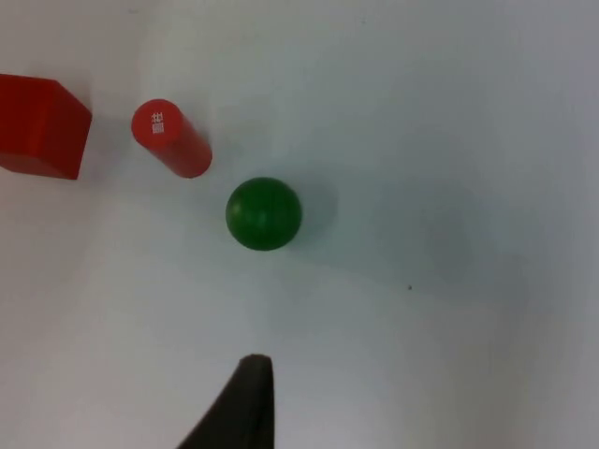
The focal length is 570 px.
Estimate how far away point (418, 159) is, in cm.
35.4
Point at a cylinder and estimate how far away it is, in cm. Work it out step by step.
Pixel: (161, 128)
Edge pixels: (157, 157), (187, 120)
Apparent size = √((187 − 157)² + (157 − 120)²) = 48 px
True size ≈ 2.7 cm
Depth = focal length × true size ÷ apparent size = 570 × 2.7 ÷ 48 = 32.1 cm
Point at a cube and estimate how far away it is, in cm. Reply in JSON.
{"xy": [44, 122], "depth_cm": 33.1}
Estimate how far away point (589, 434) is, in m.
0.312
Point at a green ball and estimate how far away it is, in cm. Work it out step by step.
Pixel: (263, 206)
Edge pixels: (226, 214), (301, 214)
Apparent size = 301 − 226 = 75 px
True size ≈ 4.4 cm
Depth = focal length × true size ÷ apparent size = 570 × 4.4 ÷ 75 = 33.4 cm
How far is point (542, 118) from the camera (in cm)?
35.1
